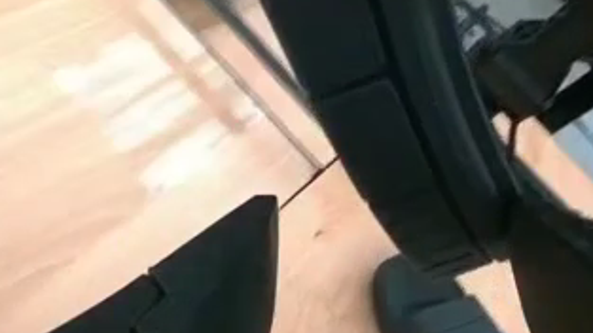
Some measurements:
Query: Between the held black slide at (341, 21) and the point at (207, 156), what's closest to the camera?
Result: held black slide at (341, 21)
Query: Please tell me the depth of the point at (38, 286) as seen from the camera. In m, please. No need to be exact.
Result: 0.29
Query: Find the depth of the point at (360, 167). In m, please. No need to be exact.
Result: 0.11
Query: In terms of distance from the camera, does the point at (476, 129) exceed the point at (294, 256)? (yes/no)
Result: no
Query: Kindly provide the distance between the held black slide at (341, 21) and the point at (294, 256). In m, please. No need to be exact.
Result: 0.44
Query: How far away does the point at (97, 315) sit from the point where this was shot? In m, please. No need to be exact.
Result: 0.07
